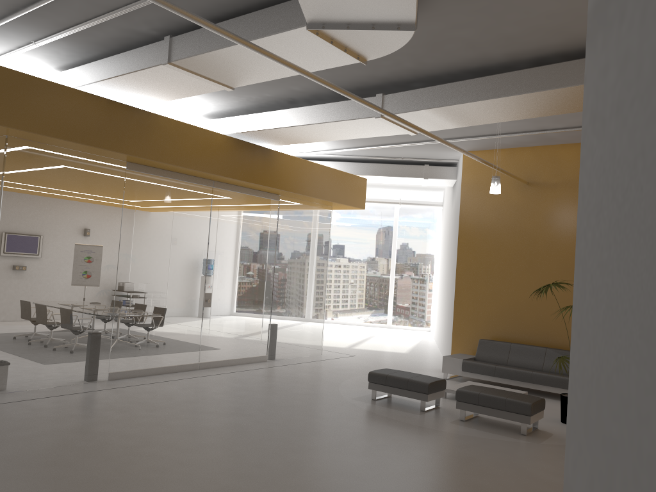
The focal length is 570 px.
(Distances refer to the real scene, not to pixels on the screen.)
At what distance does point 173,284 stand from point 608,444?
757cm

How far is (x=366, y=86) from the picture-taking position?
808 cm

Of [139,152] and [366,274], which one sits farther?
[366,274]

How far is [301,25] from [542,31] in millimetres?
2568

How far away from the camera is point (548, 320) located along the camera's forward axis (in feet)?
34.3

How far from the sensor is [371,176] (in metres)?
13.2

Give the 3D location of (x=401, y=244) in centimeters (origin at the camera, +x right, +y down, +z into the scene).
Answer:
(258, -6, 1983)

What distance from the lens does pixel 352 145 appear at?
11914mm

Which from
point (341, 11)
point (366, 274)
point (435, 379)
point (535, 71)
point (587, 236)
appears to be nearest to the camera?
point (587, 236)

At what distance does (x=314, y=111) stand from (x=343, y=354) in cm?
618

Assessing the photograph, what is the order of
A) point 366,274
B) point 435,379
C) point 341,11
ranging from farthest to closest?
point 366,274, point 435,379, point 341,11

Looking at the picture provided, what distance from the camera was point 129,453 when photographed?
5.39 meters

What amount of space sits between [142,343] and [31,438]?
3.31 metres

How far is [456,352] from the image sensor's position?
11.5 m

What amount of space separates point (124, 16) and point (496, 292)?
319 inches

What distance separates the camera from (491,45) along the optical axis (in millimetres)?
6358

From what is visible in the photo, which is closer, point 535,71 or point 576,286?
point 576,286

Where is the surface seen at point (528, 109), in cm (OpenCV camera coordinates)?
(253, -172, 714)

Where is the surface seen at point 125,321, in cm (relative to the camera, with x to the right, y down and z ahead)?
(-308, 115, 864)

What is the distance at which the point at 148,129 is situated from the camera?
828cm

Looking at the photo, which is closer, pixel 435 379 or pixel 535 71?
pixel 535 71

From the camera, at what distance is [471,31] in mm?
6053

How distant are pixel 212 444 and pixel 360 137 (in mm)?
5292
